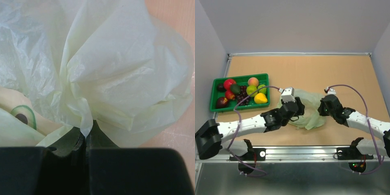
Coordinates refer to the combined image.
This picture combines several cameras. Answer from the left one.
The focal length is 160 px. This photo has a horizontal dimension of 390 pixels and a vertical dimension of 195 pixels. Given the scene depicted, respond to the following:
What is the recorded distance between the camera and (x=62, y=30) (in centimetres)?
17.7

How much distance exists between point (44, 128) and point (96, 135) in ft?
0.504

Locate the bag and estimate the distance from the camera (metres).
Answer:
[117, 69], 0.167 metres

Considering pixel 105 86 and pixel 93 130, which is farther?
pixel 105 86

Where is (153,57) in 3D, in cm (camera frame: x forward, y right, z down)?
(16.9, 5.8, -4.2)

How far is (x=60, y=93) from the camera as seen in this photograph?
5.71 inches

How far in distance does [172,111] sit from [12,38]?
191mm

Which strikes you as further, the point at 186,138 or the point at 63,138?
the point at 186,138

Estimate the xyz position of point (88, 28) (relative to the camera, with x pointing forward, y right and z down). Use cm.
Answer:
(17.3, -1.0, -7.5)

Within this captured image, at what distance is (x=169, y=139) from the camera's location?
0.607ft

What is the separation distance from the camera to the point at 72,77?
14.9cm

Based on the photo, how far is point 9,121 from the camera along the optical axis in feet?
0.783

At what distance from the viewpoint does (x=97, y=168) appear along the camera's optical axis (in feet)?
0.102

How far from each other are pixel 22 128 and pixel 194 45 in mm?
240

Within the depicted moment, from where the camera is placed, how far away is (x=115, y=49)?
167 millimetres

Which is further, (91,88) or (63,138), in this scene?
(91,88)

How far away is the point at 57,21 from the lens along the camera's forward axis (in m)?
0.179
